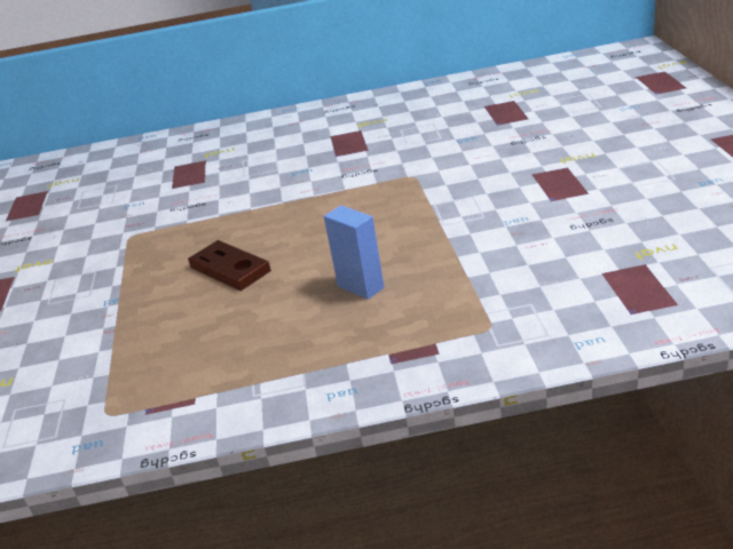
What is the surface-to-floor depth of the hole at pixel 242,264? about 9 mm
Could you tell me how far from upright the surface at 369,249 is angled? about 0 degrees
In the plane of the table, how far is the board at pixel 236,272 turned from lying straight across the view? about 42 degrees
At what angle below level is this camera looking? about 34 degrees
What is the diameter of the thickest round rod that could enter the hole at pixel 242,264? about 23 mm
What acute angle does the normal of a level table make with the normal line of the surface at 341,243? about 90 degrees
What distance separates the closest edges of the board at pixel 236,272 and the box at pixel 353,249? about 99 mm
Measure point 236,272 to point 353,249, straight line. about 171 mm
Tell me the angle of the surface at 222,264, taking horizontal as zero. about 0 degrees
